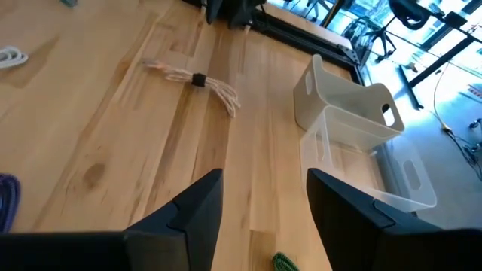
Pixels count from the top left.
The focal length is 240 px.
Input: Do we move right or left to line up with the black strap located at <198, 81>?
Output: left
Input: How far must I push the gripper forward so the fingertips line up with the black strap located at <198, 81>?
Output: approximately 307 mm
